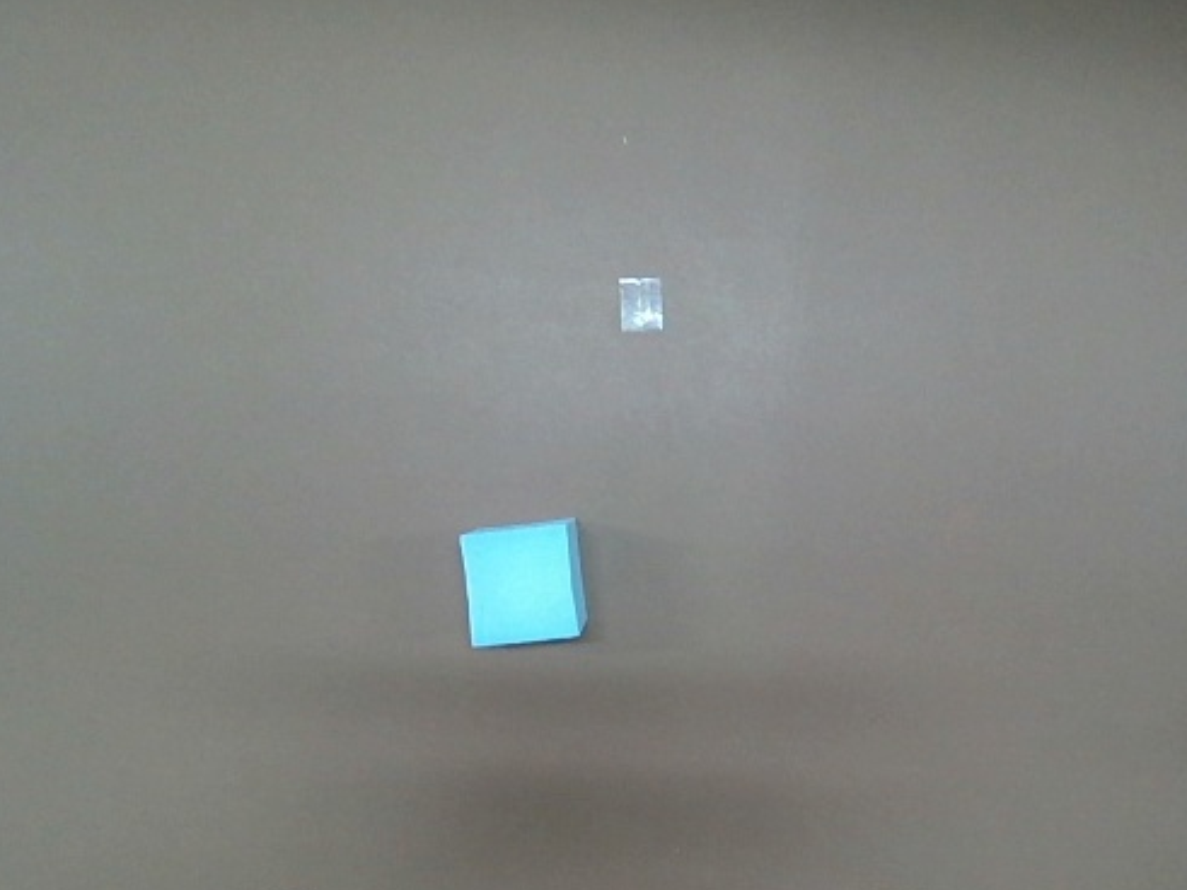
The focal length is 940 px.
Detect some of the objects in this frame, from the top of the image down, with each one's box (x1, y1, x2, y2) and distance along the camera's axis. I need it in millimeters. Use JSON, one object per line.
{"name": "small clear plastic piece", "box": [619, 278, 662, 334], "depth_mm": 546}
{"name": "light blue cube", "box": [459, 518, 587, 648], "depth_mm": 508}

